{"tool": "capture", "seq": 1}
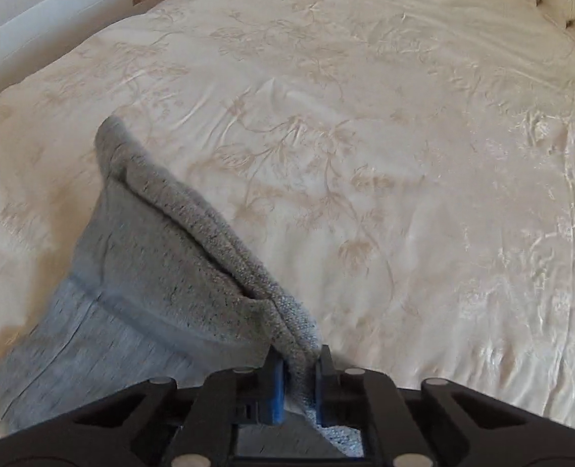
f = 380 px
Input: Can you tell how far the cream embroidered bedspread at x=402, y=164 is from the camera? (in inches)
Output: 18.8
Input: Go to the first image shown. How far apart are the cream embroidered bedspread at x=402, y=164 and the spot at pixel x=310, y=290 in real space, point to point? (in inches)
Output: 8.9
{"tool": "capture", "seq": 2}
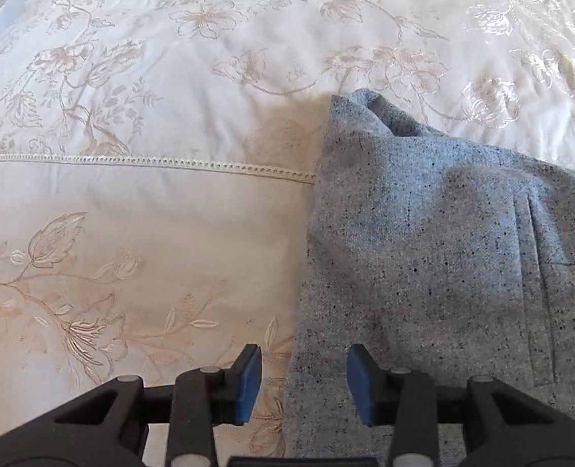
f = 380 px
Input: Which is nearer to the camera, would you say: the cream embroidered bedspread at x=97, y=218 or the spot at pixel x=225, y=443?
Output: spot at pixel x=225, y=443
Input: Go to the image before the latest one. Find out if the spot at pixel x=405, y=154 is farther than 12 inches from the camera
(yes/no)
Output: Yes
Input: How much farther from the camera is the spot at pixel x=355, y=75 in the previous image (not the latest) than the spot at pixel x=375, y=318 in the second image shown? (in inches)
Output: 15.1
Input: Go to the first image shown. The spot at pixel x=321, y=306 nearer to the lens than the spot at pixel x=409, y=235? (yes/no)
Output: Yes
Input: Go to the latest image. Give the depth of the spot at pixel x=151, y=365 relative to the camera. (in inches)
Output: 7.9
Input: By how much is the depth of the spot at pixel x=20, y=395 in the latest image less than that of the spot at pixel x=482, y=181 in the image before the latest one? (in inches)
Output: 12.0
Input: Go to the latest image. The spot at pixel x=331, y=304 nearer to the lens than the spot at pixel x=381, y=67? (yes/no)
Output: Yes
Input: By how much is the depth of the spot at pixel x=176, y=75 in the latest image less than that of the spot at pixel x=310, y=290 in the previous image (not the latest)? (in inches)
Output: 3.0
